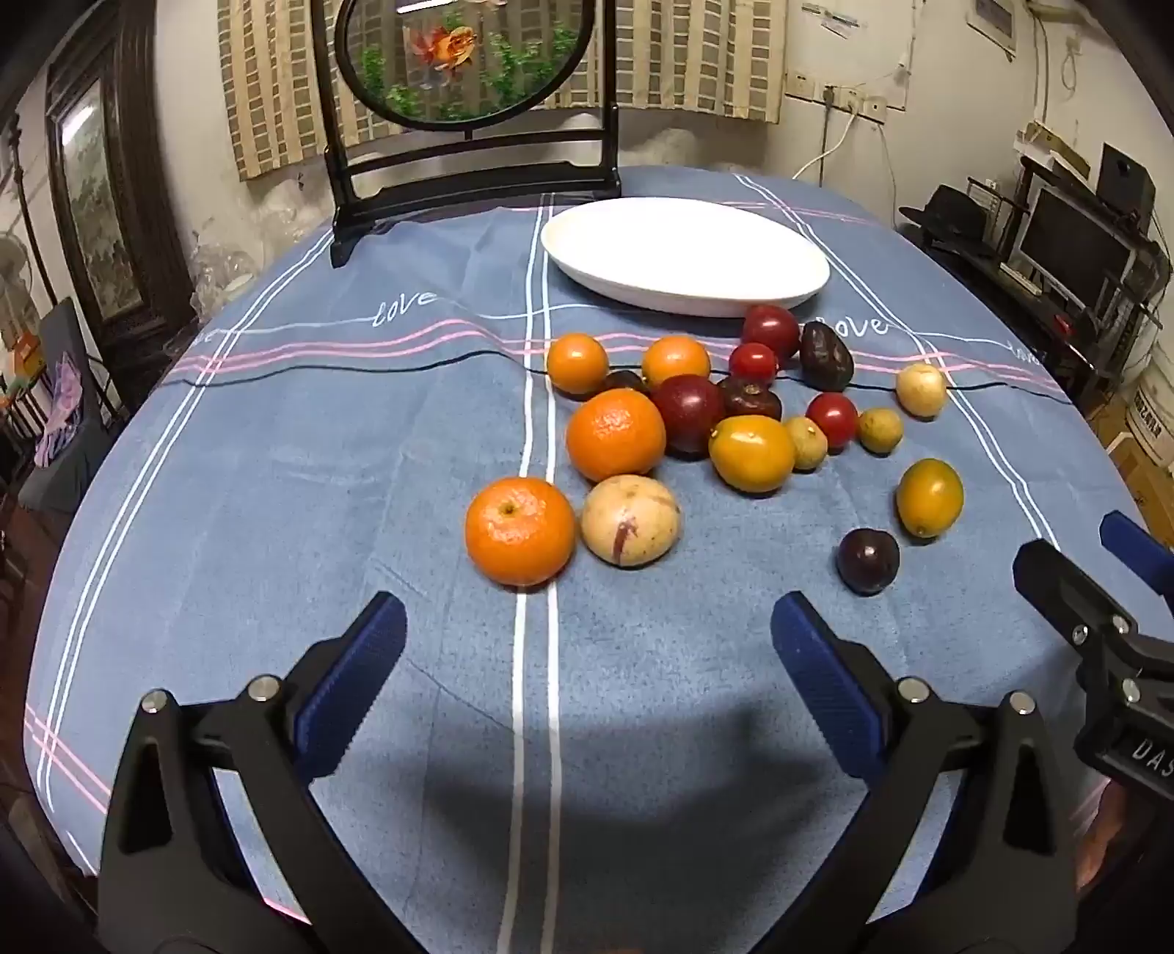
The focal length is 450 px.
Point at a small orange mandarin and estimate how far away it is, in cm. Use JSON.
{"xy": [577, 359], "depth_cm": 24.6}
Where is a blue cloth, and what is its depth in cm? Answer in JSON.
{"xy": [254, 505], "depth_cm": 20.7}
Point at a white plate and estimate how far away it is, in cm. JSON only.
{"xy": [682, 256], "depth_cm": 38.5}
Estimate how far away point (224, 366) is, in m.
0.298
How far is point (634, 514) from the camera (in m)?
0.173
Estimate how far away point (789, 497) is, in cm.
20.7
